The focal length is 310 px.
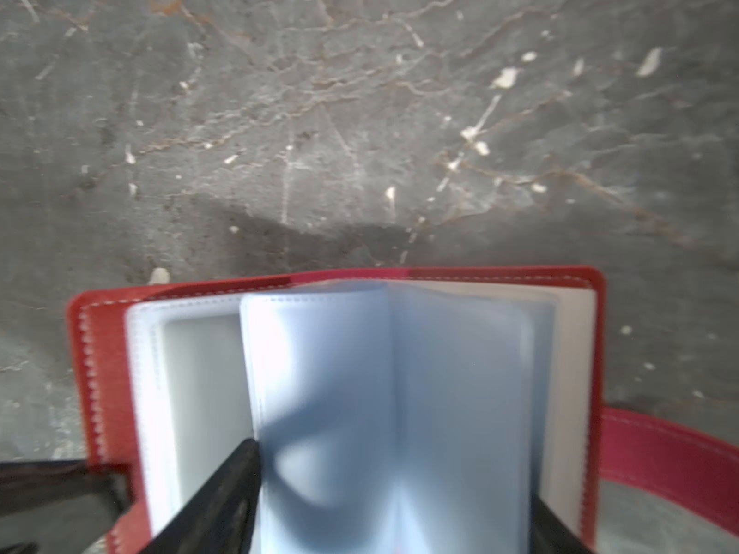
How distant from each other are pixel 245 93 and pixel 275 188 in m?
0.036

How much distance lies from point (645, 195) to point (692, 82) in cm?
2.9

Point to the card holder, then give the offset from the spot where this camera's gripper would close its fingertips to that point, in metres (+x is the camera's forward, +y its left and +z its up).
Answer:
(98, 383), offset (-0.011, 0.071, 0.023)

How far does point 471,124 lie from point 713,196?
0.226 feet

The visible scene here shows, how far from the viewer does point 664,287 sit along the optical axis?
91mm

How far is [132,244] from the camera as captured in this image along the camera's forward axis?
14.2cm

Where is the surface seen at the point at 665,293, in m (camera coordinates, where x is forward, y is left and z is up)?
(0.091, -0.087, -0.005)

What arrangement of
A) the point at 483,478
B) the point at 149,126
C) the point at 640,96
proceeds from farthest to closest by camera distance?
the point at 149,126 → the point at 640,96 → the point at 483,478

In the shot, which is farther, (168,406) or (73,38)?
(73,38)

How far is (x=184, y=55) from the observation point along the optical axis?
12.5 centimetres

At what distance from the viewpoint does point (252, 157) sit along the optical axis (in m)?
0.122

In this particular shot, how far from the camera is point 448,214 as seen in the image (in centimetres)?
10.5

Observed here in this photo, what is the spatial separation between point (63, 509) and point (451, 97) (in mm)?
155

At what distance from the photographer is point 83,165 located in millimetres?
146

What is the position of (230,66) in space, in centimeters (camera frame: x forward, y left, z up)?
(12.1, 5.4, 7.7)

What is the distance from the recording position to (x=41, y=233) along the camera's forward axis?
0.157m

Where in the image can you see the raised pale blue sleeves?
(448,383)

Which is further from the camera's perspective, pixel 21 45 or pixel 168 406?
pixel 21 45

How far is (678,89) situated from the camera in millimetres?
86
